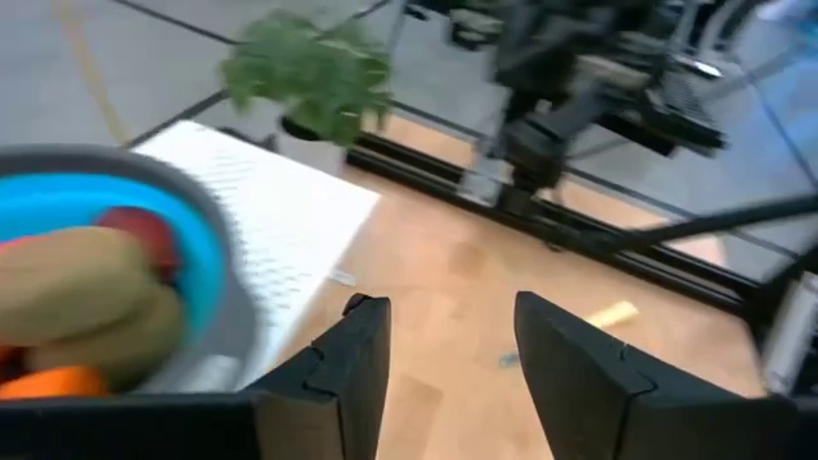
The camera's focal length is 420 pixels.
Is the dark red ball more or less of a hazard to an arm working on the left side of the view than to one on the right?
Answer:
more
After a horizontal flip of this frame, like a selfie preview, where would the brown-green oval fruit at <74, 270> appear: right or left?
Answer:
right
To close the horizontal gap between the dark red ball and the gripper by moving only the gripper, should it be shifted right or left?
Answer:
left
